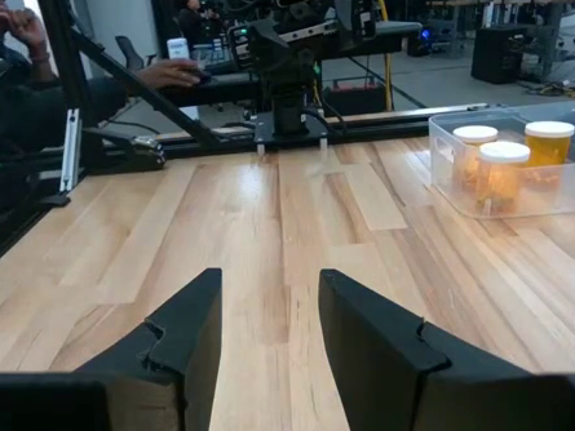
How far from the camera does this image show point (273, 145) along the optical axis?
2.363ft

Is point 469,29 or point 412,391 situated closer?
point 412,391

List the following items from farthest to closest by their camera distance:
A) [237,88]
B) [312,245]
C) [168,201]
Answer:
1. [237,88]
2. [168,201]
3. [312,245]

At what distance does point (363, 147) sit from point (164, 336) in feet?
2.211

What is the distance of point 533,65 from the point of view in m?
4.271

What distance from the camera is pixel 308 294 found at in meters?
0.376

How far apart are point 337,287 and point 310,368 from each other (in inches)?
8.95

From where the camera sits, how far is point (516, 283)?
1.242 feet

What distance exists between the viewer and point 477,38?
172.76 inches

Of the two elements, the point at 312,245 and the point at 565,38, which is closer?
the point at 312,245

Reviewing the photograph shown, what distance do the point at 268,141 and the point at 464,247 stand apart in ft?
1.253

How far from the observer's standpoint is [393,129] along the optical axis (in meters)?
0.745

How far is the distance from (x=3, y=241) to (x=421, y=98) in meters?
4.121

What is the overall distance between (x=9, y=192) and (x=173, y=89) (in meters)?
0.494

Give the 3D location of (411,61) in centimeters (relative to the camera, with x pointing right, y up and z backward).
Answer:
(159.6, 201.7, -573.6)

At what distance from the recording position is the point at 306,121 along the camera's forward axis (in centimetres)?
77.3

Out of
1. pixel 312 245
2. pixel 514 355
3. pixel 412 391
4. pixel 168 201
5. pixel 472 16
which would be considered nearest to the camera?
pixel 412 391

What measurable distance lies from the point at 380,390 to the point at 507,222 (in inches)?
17.45

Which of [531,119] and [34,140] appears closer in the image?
[531,119]

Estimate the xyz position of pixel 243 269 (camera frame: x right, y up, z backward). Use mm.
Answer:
(-44, -53, -417)

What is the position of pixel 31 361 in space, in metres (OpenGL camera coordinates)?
(-0.202, -0.116, -0.312)

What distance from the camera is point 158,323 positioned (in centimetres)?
7.2

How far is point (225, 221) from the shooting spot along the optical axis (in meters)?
0.507
